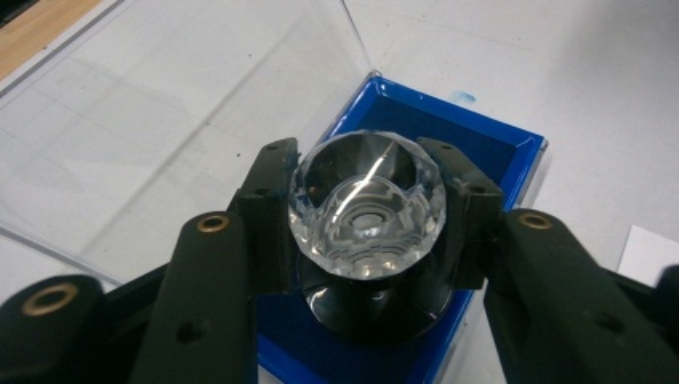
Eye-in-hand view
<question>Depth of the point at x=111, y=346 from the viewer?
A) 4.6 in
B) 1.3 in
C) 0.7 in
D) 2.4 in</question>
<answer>D</answer>
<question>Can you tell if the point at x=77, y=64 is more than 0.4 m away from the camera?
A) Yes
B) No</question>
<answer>B</answer>
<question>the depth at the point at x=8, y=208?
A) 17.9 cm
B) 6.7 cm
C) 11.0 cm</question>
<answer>A</answer>
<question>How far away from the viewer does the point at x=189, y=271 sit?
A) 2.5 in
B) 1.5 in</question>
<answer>A</answer>
